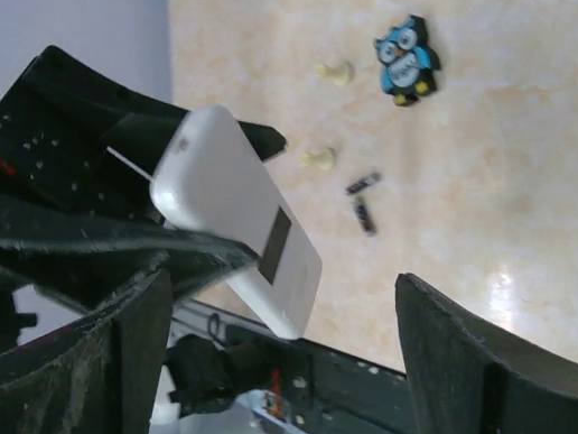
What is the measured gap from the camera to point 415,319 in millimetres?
126

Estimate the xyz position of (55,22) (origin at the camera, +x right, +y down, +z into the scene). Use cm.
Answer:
(-37.4, -31.0, 77.3)

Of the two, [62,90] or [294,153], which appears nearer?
[62,90]

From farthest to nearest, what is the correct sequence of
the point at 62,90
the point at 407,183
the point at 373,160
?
the point at 373,160
the point at 407,183
the point at 62,90

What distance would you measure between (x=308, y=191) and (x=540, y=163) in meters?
0.272

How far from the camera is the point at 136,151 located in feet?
0.778

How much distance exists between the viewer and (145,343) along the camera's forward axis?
0.395ft

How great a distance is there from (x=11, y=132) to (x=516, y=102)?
341mm

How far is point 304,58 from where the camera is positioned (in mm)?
564

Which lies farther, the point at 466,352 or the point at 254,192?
the point at 254,192

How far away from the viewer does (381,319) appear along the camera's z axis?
0.499 m

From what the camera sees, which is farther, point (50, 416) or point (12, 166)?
point (12, 166)

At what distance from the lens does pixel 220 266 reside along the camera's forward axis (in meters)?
0.189

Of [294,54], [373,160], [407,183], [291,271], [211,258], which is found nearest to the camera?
[211,258]

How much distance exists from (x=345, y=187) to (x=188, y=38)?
1.395ft

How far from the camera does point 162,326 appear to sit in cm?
13.8

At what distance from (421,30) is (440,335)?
0.379 meters

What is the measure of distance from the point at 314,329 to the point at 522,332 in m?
0.260

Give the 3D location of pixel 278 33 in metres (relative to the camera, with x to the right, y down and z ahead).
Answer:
(-0.013, -0.228, 0.599)

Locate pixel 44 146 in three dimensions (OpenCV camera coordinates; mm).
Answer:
(-105, -30, 207)

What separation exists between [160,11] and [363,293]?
0.660m

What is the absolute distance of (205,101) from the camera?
2.468 ft

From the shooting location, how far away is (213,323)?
76.7 centimetres
